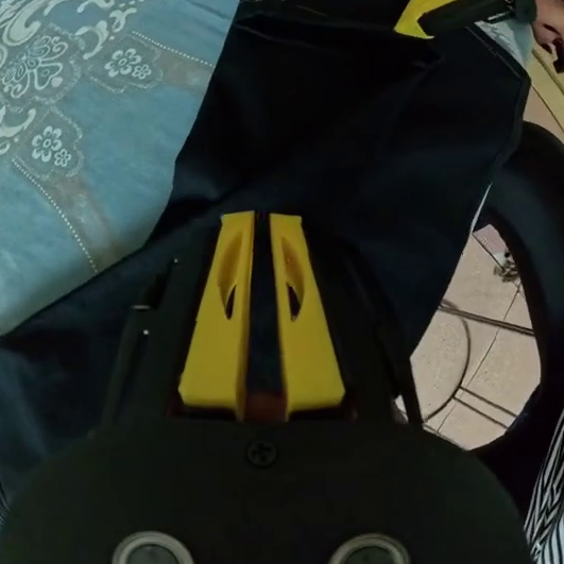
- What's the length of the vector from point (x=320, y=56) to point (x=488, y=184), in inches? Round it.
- Roughly 11 in.
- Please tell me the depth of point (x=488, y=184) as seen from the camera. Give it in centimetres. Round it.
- Roughly 32 cm.
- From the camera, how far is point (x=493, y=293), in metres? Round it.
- Roughly 1.13 m.
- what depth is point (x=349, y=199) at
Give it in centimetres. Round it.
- Roughly 29 cm.
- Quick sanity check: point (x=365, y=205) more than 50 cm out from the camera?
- No.
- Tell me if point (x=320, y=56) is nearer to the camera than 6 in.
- No.
